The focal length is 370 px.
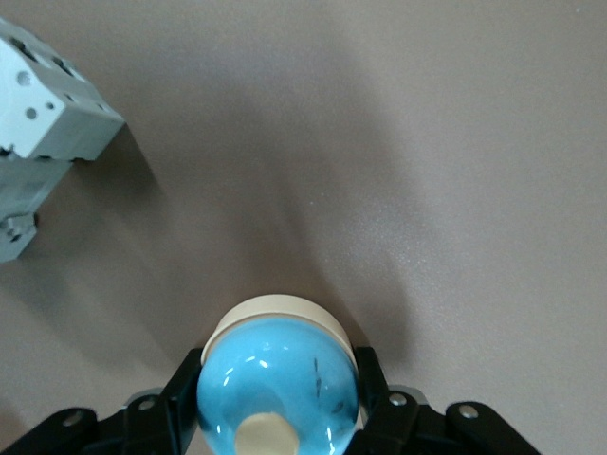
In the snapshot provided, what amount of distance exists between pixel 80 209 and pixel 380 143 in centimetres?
11.8

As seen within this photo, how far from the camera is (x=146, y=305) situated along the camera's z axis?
147 millimetres

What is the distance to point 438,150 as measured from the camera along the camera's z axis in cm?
13.7

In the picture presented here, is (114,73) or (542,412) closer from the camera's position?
(114,73)

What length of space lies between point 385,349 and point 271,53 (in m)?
0.123

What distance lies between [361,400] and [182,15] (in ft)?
0.499

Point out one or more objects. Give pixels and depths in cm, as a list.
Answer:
- blue bell [275, 389]: 11.6 cm
- white-grey block [43, 142]: 10.5 cm

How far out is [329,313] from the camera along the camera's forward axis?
14.7cm

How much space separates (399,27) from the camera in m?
0.130

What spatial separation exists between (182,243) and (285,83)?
0.072 meters

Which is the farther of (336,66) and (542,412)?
(542,412)

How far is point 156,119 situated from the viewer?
0.443ft

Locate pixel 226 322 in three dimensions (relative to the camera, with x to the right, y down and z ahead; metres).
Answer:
(-0.030, 0.036, 0.140)

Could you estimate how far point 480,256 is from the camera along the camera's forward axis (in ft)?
0.471

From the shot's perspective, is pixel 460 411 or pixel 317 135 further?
pixel 317 135

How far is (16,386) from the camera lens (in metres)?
0.153

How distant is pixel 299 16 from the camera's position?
0.129 m

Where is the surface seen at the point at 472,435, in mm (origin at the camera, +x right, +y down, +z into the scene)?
(43, 53, 94)
